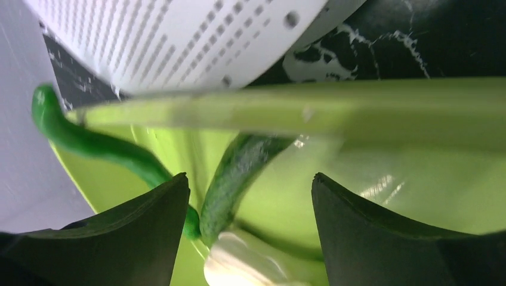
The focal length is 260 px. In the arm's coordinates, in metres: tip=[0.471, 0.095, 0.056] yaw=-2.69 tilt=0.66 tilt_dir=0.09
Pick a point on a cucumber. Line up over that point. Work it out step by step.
Cucumber: at (238, 173)
Going straight down, the gripper lands at: (259, 169)
Offset right in the image ≈ -0.014 m
Offset up in the image ≈ -0.009 m
Image right, in the arm's axes = (cos(yaw), sin(yaw)) = (cos(-2.69), sin(-2.69)) = (-0.900, -0.436)
Image up, in the arm's axes = (-sin(yaw), cos(yaw)) = (0.436, -0.900)
Move = offset right · image right + offset up · image up = -0.014 · (-0.900, -0.436) + (-0.009) · (0.436, -0.900) = (0.009, 0.014) m
New position = tip + move = (0.471, 0.095) + (0.009, 0.014) = (0.480, 0.109) m
Length of the move = √(0.009² + 0.014²) = 0.017 m
Lined up already (within 0.02 m)? 0.017 < 0.02, so yes
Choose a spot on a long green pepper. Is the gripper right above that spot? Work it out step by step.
Long green pepper: at (89, 140)
Going straight down, the gripper lands at: (259, 169)
Offset right in the image ≈ -0.076 m
Offset up in the image ≈ 0.021 m
Image right, in the arm's axes = (cos(yaw), sin(yaw)) = (cos(-2.69), sin(-2.69)) = (-0.900, -0.436)
Image up, in the arm's axes = (-sin(yaw), cos(yaw)) = (0.436, -0.900)
Move = offset right · image right + offset up · image up = -0.076 · (-0.900, -0.436) + 0.021 · (0.436, -0.900) = (0.078, 0.014) m
New position = tip + move = (0.471, 0.095) + (0.078, 0.014) = (0.549, 0.109) m
Length of the move = √(0.078² + 0.014²) = 0.079 m
Lined up (within 0.02 m)? 0.079 ≥ 0.02, so no
